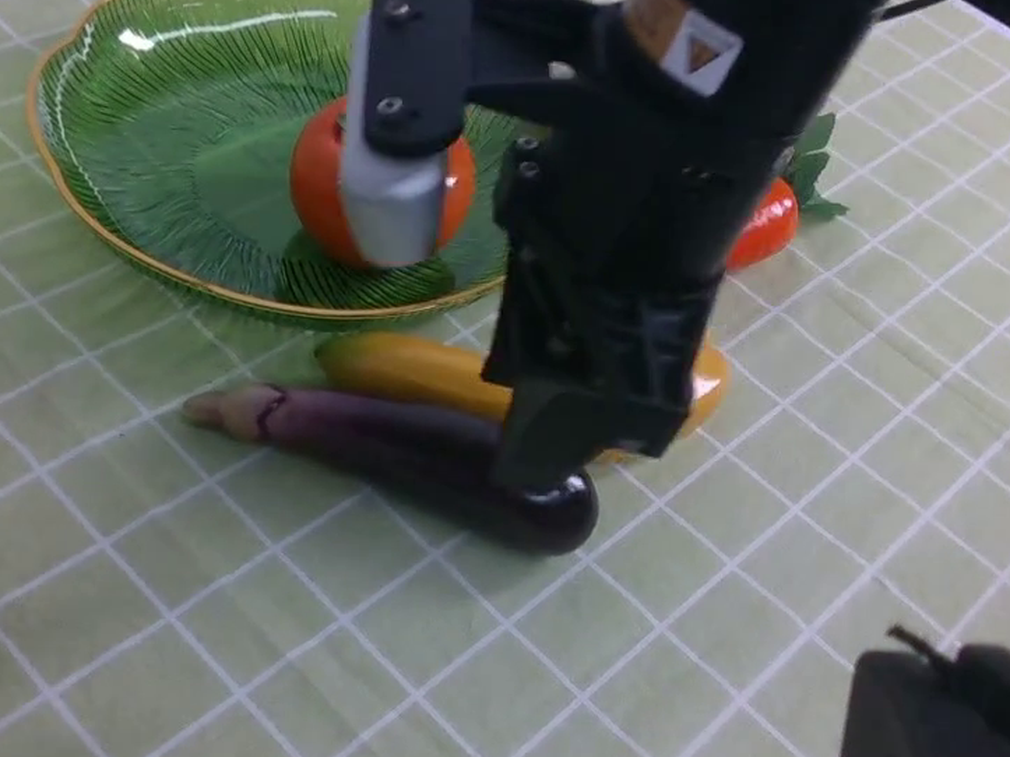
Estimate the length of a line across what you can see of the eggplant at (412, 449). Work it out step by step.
Actual size ≈ 15.0 cm
Edges: (246, 385), (597, 522)
Size in pixels = sqrt((597 - 246)^2 + (522 - 385)^2) = 377 px
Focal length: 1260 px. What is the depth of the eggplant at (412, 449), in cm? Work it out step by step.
Distance from the camera = focal length * actual size / size in pixels = 1260 * 15.0 / 377 = 50.1 cm
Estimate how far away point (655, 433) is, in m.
0.366
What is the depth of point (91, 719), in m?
0.430
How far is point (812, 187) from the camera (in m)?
0.715
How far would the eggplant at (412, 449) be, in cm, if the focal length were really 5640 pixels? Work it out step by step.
Distance from the camera = focal length * actual size / size in pixels = 5640 * 15.0 / 377 = 224.4 cm
